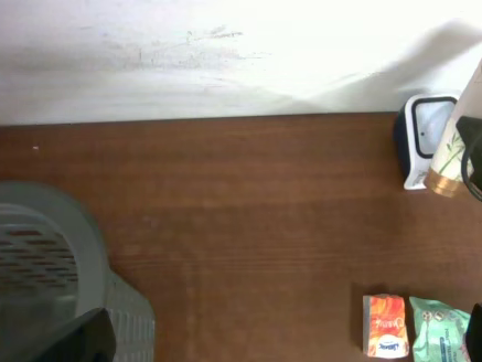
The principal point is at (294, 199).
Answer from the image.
where is the packet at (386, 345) relative to the camera? answer as x, y, z in m, using x right, y down, z forward.
Answer: (0.119, 0.187, 0.456)
